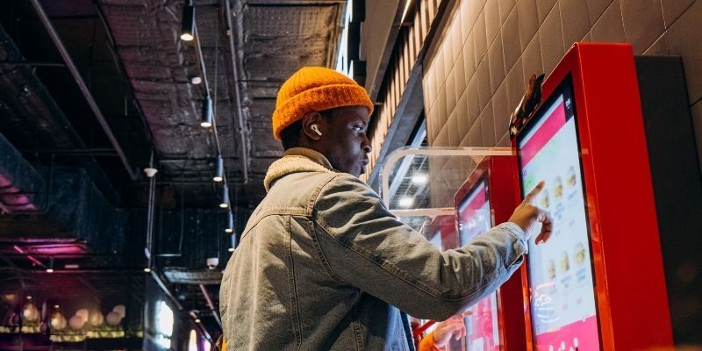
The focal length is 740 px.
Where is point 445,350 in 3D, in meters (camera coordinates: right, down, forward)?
(0.29, 0.55, 2.29)

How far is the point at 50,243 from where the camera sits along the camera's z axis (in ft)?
39.8

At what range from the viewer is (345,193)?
1482 mm

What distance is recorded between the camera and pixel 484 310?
215 cm

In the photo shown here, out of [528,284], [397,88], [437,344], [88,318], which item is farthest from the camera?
[88,318]

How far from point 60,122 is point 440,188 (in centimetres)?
925

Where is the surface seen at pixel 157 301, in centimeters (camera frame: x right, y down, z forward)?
(-403, 262, 1530)

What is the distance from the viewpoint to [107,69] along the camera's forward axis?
427 inches

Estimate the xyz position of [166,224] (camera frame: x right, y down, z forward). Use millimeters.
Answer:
(-3585, 945, 14273)

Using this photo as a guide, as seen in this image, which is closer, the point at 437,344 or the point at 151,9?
the point at 437,344

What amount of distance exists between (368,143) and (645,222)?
699 mm

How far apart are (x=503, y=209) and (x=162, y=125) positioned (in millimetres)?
9243

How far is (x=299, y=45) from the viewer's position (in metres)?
8.48

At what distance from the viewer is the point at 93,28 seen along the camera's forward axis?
9742mm

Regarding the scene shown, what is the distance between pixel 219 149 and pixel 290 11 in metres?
3.70

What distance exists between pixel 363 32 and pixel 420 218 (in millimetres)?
3506

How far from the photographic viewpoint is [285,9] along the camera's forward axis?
7703 mm

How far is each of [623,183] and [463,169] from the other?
111 cm

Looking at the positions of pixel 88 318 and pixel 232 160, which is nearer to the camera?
pixel 232 160

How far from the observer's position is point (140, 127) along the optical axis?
12688 mm

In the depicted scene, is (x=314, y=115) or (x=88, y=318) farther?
(x=88, y=318)

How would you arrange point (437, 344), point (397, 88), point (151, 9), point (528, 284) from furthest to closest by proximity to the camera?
point (151, 9)
point (397, 88)
point (437, 344)
point (528, 284)

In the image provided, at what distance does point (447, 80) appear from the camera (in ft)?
12.1
